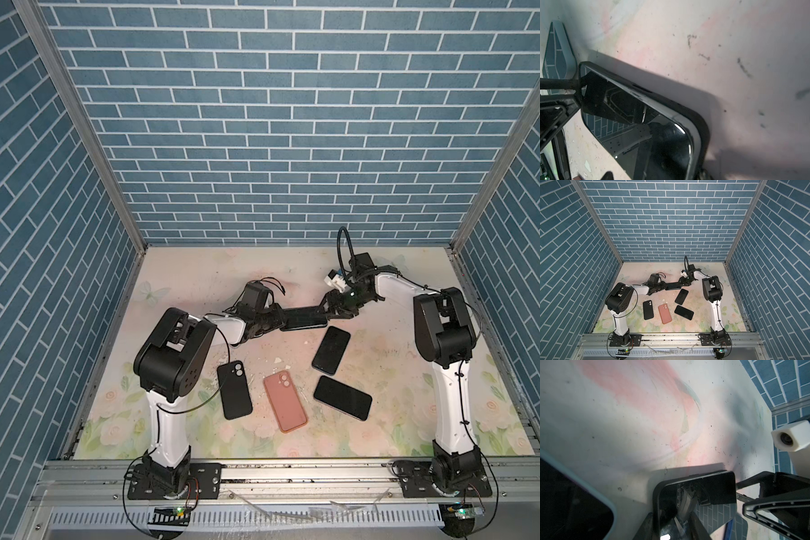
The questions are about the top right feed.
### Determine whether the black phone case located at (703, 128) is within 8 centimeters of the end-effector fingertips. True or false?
true

